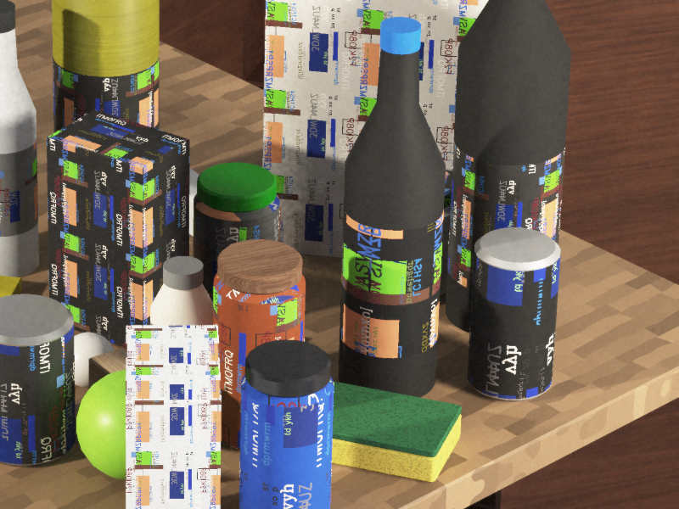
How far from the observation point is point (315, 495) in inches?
89.18

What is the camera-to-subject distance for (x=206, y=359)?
218.3cm

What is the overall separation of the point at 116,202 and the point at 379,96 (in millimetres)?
237

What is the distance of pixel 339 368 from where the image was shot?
2.473 metres

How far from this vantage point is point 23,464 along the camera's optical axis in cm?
234.7

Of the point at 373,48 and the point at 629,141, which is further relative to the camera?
the point at 629,141

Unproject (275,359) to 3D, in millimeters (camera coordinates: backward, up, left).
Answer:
(-2241, -74, 45)

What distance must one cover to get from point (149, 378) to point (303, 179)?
1.647 ft

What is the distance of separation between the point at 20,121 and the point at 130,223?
15.5 cm

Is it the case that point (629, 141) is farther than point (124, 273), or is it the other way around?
point (629, 141)

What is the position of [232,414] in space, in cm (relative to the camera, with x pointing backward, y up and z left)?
(-236.3, -11.9, 7.9)

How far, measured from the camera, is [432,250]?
240.3cm

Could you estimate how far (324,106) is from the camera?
2594 millimetres

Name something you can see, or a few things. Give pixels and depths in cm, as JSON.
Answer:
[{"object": "bottle", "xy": [392, 232], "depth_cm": 237.9}]

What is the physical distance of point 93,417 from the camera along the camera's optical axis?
230.4cm

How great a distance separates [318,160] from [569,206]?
2.679 feet

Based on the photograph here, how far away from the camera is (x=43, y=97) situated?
291.9 centimetres

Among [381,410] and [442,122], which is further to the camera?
[442,122]
